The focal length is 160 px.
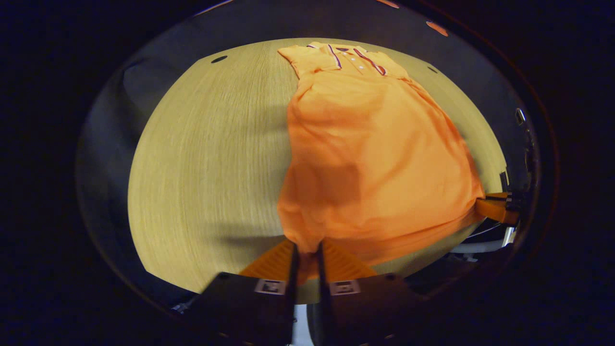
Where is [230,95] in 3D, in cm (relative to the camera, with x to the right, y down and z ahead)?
(-13.2, -15.9, 20.4)

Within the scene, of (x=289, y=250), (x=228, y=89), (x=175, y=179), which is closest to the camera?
(x=289, y=250)

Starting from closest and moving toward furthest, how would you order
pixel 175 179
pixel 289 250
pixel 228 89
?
1. pixel 289 250
2. pixel 175 179
3. pixel 228 89

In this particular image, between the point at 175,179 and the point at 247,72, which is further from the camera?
the point at 247,72

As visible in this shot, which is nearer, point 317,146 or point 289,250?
point 289,250

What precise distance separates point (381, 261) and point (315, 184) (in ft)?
0.420

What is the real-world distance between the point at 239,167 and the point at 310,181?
84 millimetres

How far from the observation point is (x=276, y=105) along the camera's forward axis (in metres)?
0.193

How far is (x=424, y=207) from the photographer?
0.500 feet

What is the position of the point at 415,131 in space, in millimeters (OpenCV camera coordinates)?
(167, -79, 185)

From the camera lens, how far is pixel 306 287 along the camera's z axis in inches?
5.18

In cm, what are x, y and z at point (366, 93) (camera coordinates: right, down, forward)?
(9.5, -15.1, 19.9)

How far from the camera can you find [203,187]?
15.7 centimetres

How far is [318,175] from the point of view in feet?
0.530

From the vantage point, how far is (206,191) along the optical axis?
0.511ft

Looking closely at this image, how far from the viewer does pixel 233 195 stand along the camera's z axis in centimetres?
15.6

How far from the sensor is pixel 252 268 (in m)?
0.084

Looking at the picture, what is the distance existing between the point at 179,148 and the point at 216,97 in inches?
4.76

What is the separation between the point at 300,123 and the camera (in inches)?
7.10

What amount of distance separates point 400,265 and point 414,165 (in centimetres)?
15.5

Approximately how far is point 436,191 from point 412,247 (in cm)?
9.4

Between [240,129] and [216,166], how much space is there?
6.2cm

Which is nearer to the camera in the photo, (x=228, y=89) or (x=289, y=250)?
(x=289, y=250)
